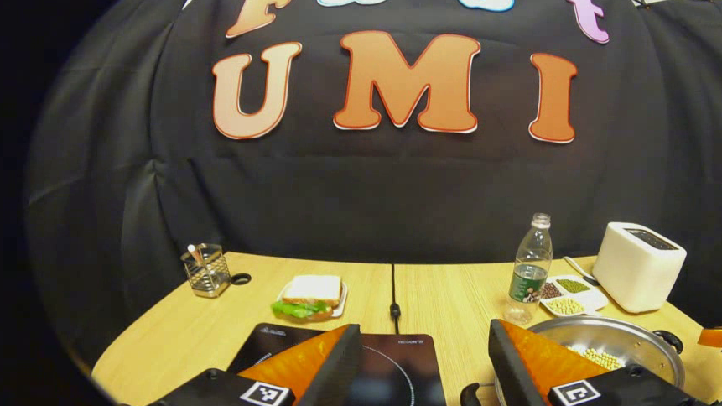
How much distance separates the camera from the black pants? I'd need a view that shows the black pants, and this one doesn't.
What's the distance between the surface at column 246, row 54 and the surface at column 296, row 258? ~695 mm
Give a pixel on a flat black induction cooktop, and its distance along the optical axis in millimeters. column 378, row 397, 238 mm
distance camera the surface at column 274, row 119 ~650 mm
